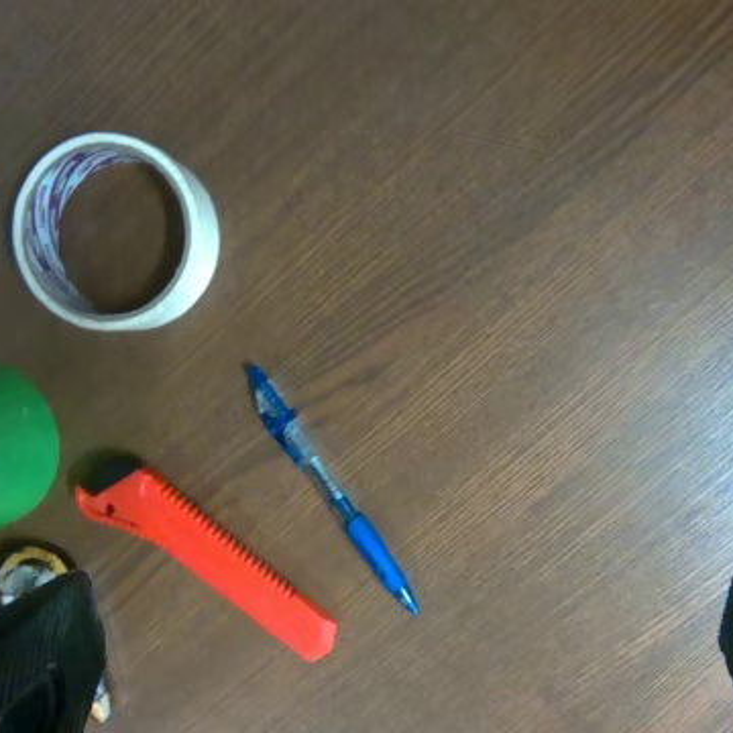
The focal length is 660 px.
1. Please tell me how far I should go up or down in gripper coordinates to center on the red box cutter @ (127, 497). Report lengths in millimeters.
120 millimeters down.
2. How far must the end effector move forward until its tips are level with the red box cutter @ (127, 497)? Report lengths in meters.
Roughly 0.190 meters.
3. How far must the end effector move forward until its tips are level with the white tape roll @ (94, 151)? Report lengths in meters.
Roughly 0.250 meters.
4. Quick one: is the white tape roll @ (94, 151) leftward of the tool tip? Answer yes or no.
Yes.
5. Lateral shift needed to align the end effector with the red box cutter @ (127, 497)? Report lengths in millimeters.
142 millimeters left.
